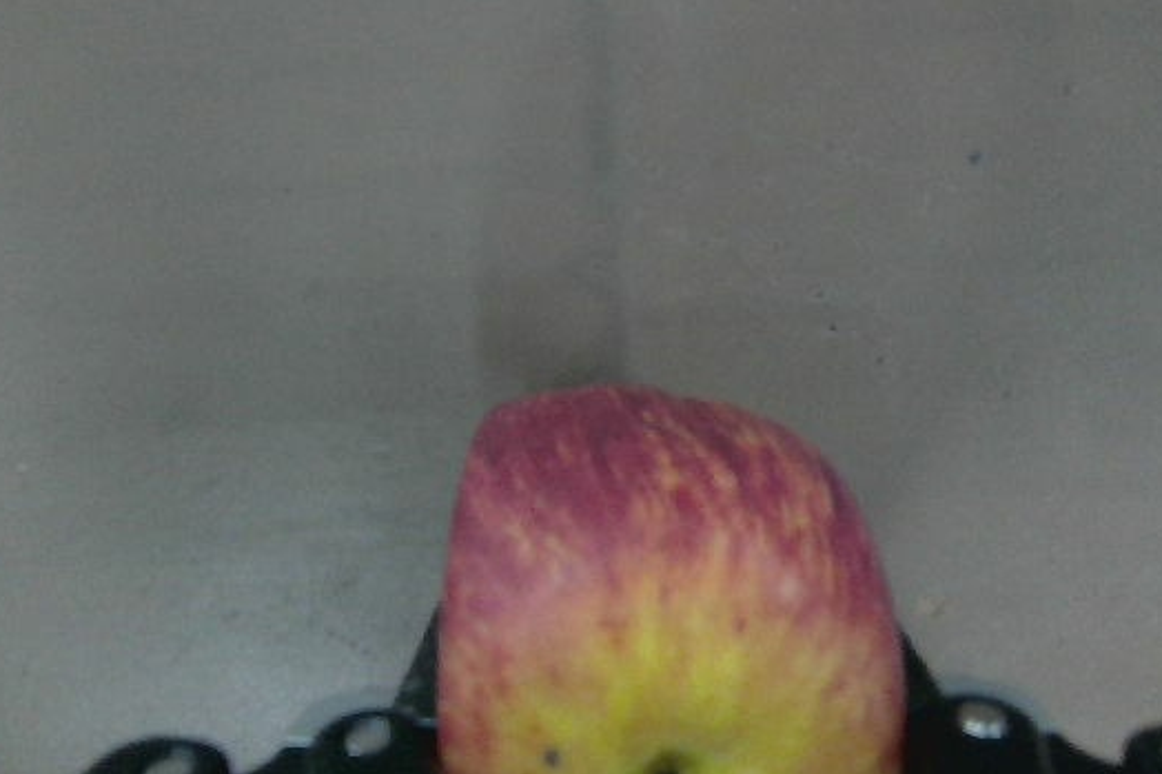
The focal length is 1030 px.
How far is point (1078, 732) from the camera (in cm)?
18.0
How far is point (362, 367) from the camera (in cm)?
17.9
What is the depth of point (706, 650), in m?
0.111
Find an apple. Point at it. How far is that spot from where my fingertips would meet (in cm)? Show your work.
Where the fingertips would meet: pixel (652, 630), depth ≈ 16.0 cm
Apple: pixel (668, 619), depth ≈ 11.2 cm
Ahead = object depth - fingertip depth = 11.2 - 16.0 = -4.8 cm
Right of the fingertips ≈ -0.2 cm
Down from the fingertips ≈ -1.9 cm
Distance = √(ahead² + right² + down²) = √((-4.8)² + (-0.2)² + (-1.9)²) = 5.2 cm
